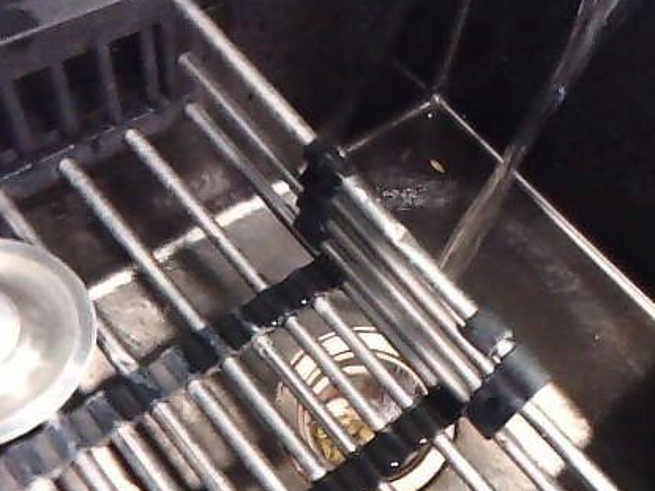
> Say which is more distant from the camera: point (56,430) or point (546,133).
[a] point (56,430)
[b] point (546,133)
b
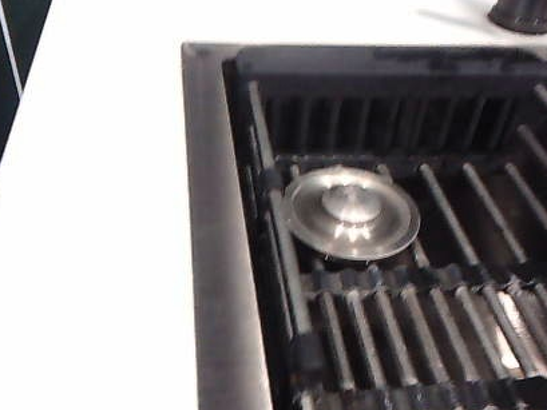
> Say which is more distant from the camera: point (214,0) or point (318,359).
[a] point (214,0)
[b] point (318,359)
a
